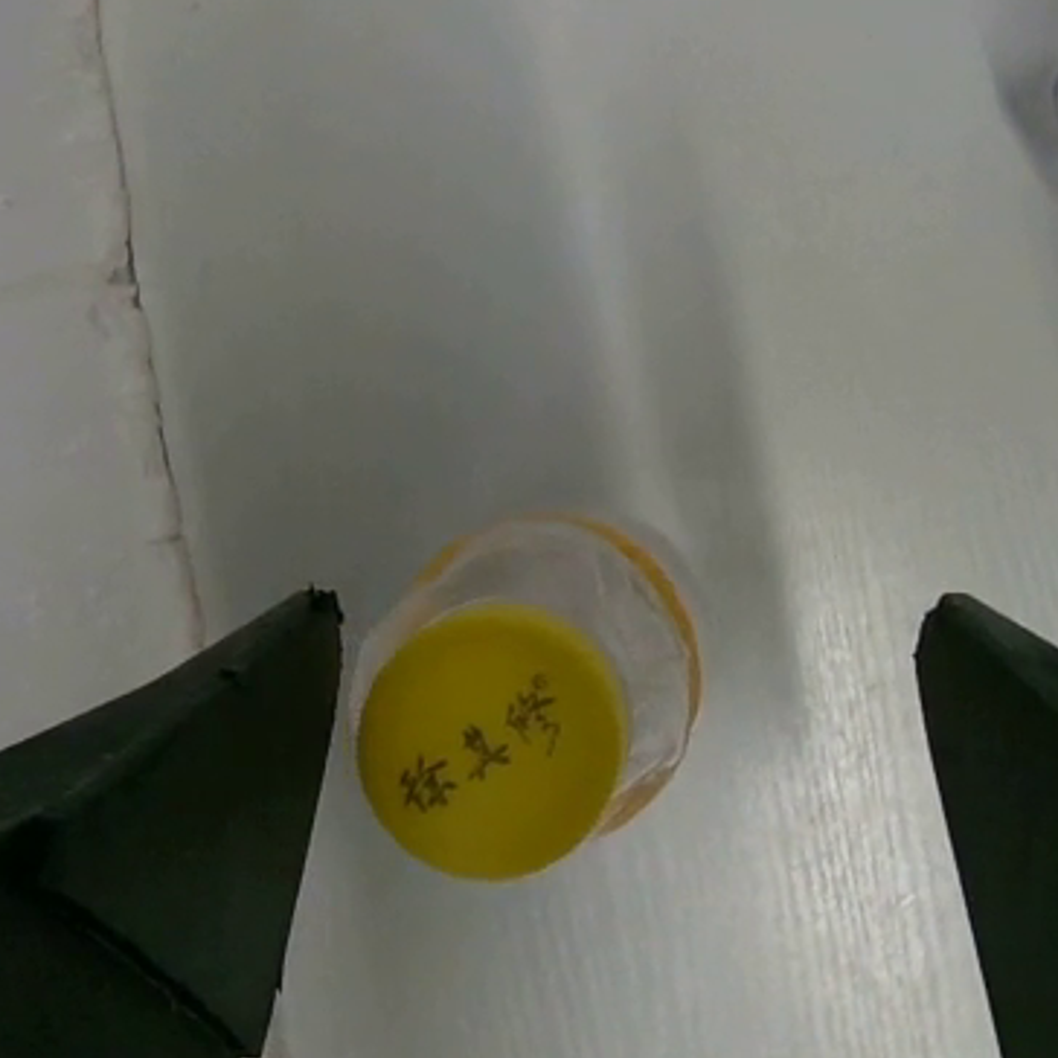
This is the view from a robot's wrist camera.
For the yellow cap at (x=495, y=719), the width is 3.1 centimeters.
